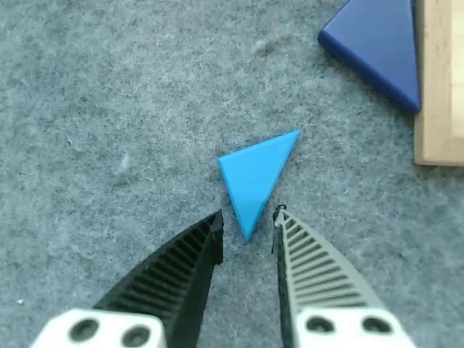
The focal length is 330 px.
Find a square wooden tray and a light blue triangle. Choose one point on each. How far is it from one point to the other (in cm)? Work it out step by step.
Square wooden tray: pixel (438, 87), depth ≈ 11.9 cm
Light blue triangle: pixel (254, 174), depth ≈ 12.7 cm
Difference in the image plane ≈ 7.3 cm
Depth difference = 12.7 − 11.9 = 0.8 cm
Straight-line distance = √(difference in the image plane² + depth difference²) = √(7.3² + 0.8²) = 7.3 cm
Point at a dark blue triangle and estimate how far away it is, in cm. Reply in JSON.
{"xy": [380, 43], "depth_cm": 12.4}
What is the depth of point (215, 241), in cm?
11.6
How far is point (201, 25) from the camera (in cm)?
14.3
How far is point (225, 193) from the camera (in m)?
0.137
